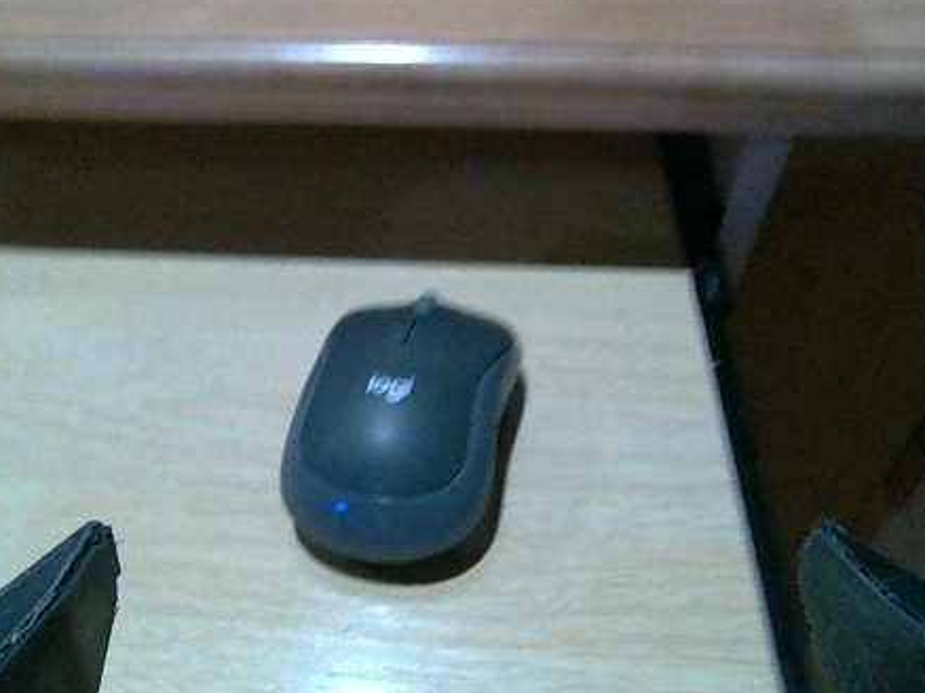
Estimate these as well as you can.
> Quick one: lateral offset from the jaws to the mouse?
3 mm to the left
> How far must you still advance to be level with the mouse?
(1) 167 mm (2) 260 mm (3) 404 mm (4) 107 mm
(4) 107 mm
